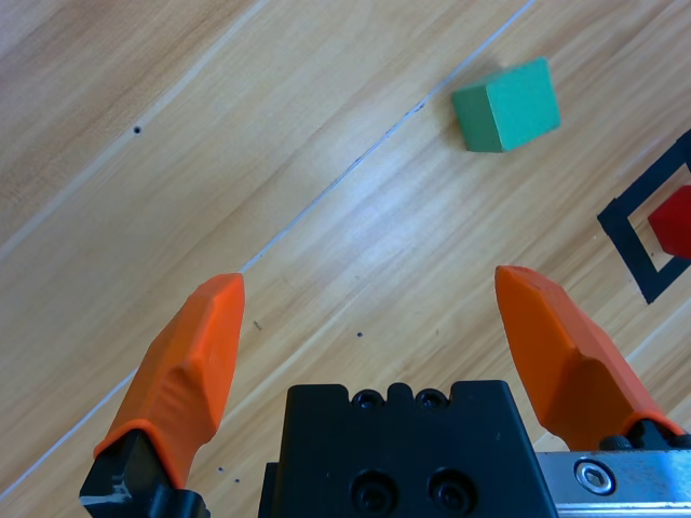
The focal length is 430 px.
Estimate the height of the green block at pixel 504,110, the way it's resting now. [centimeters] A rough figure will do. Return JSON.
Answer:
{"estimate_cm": 4}
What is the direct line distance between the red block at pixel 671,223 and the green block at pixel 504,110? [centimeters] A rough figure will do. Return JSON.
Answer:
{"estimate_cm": 18}
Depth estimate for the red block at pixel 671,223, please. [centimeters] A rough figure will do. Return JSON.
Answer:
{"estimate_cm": 31}
